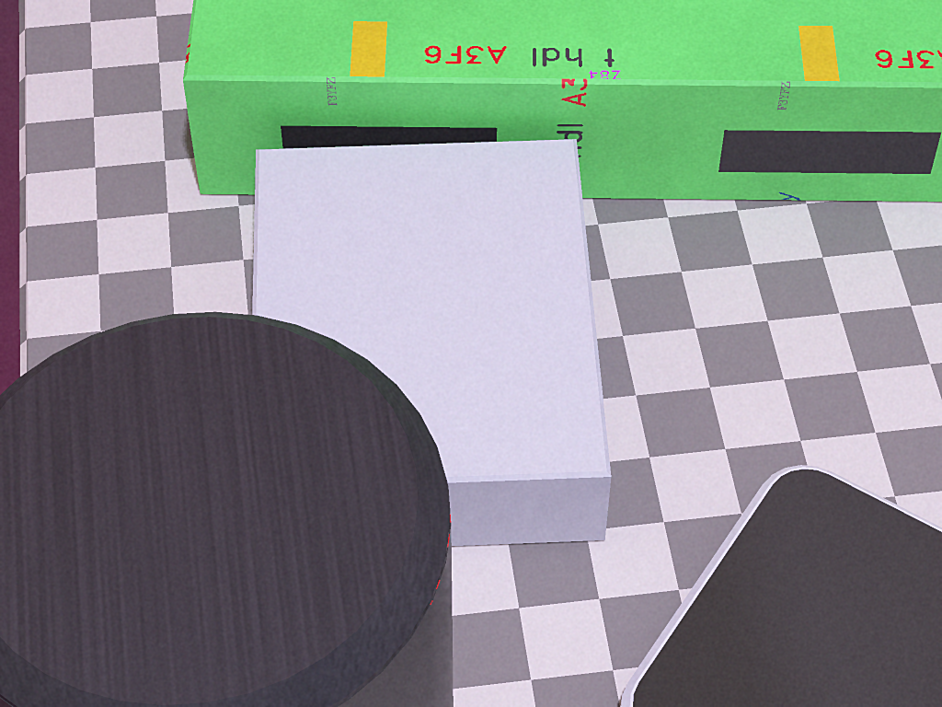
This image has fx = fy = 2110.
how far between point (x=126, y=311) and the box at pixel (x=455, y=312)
Just about 75 mm.
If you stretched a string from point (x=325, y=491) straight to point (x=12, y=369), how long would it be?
~1163 mm
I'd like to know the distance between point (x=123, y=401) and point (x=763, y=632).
Just about 154 mm.
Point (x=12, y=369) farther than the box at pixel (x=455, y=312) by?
It's 984 mm deeper.
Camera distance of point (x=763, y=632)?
The camera is 383 mm from point (x=763, y=632).
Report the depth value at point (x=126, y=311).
Looks like 438 mm.
